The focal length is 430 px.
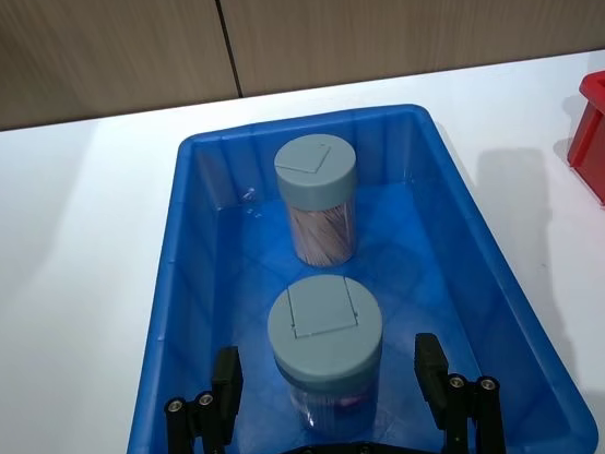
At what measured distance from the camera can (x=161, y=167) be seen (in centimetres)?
39.7

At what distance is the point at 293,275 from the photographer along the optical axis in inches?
11.52

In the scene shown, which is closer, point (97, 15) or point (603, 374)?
point (603, 374)

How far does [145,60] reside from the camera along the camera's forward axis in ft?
1.402

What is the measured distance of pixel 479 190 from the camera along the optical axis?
33.9cm

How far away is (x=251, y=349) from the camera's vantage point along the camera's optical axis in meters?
0.261

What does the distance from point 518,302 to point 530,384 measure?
0.034 meters

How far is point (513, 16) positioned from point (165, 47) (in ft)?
1.169

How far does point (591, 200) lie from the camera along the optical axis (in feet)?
1.055

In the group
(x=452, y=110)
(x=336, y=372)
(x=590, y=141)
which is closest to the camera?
(x=336, y=372)

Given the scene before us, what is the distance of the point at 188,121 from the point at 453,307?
0.322 meters

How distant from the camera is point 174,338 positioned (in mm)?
200

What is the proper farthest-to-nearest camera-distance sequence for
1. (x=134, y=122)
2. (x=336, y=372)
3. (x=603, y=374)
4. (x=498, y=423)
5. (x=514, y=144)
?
1. (x=134, y=122)
2. (x=514, y=144)
3. (x=603, y=374)
4. (x=336, y=372)
5. (x=498, y=423)

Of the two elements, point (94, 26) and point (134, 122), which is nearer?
point (94, 26)

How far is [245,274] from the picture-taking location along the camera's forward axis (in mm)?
296

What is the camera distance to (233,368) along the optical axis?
0.548 feet

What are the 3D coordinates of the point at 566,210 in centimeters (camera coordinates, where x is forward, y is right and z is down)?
(31.7, 19.8, -1.3)

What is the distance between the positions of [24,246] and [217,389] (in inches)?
10.46

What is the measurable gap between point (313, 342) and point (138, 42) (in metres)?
0.371

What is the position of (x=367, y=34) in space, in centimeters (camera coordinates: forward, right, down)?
(43.1, 6.6, -19.7)

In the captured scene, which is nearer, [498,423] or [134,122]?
[498,423]

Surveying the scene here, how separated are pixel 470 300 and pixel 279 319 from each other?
11.8 cm

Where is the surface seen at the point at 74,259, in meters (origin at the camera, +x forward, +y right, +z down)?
(0.328, -0.173, 0.024)
